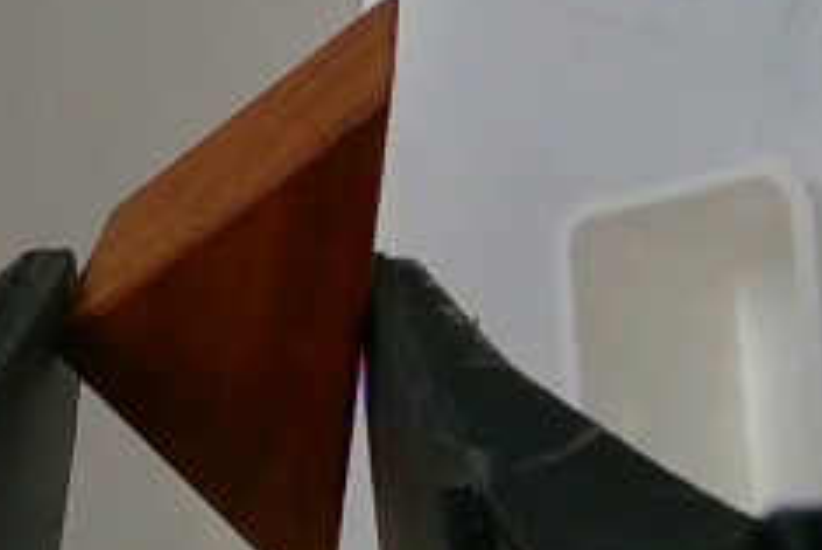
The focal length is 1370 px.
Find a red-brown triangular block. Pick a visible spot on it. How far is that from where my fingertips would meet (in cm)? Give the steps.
Where the fingertips would meet: pixel (214, 288), depth: about 14.9 cm
Red-brown triangular block: pixel (215, 327), depth: about 12.8 cm
Forward = object depth - fingertip depth = 12.8 - 14.9 = -2.1 cm
Right of the fingertips: about 0.1 cm
Down from the fingertips: about 0.1 cm
Distance = sqrt(forward^2 + right^2 + down^2) = sqrt((-2.1)^2 + 0.1^2 + 0.1^2) = 2.1 cm
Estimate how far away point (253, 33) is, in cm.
63.4
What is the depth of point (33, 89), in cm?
60.5
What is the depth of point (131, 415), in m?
0.133
